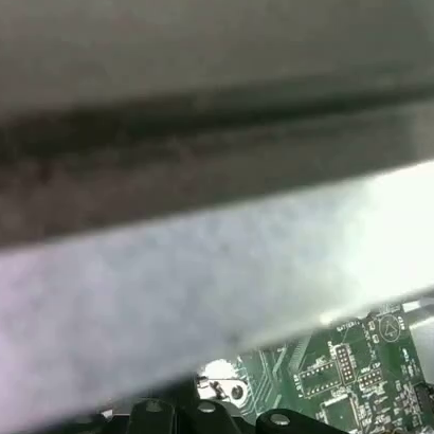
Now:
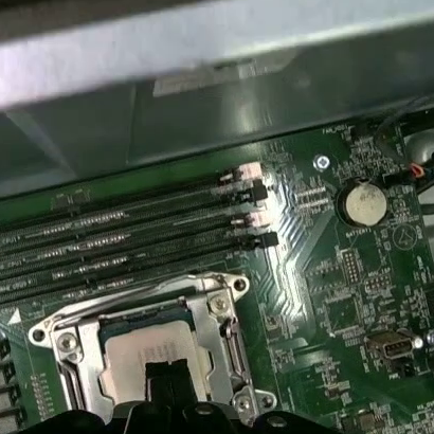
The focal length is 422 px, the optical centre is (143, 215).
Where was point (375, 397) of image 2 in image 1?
out of view
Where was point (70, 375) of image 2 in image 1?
out of view
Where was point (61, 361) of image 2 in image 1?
out of view
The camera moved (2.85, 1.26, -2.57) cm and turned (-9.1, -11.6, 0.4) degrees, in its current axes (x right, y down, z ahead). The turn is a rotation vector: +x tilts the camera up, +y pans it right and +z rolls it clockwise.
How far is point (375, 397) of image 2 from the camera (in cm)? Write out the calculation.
Same point in image 1: out of view, so can't triangulate
Depth by eye ~ 19.8 cm
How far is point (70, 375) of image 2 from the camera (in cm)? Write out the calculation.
Same point in image 1: out of view, so can't triangulate
Depth by eye ~ 18.5 cm
